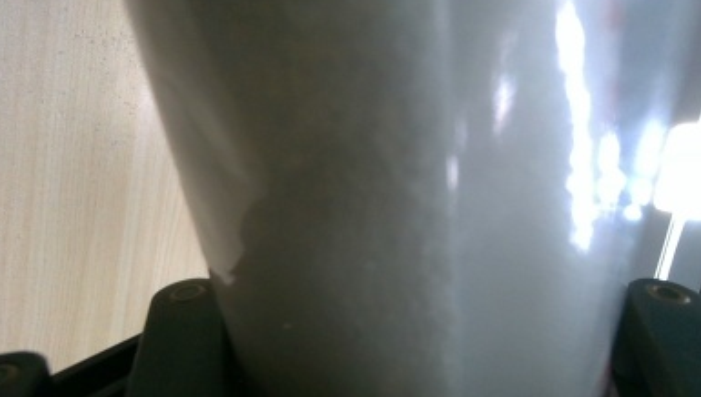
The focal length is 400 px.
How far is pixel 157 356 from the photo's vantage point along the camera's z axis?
0.062 m

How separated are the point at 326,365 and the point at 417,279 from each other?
0.019 m

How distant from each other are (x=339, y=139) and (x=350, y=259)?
0.017 m

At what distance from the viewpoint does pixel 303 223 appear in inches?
2.19

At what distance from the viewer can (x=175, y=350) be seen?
6.3cm

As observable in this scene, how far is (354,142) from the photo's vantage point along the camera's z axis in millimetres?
53

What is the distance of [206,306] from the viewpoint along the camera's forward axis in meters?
0.074

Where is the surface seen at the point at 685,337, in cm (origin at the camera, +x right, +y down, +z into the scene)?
(5.1, 2.1, 5.9)

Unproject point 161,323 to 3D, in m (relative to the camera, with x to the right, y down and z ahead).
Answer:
(-0.032, 0.021, 0.069)

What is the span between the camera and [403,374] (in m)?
0.058

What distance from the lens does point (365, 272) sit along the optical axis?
5.5 cm

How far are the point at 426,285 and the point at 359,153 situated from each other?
0.021 m

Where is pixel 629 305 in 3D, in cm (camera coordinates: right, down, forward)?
(4.8, 1.8, 6.7)

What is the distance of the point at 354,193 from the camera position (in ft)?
0.176

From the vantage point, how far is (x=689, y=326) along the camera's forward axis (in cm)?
6.1

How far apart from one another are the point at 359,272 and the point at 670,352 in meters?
0.047

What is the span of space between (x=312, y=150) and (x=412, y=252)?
2.0cm
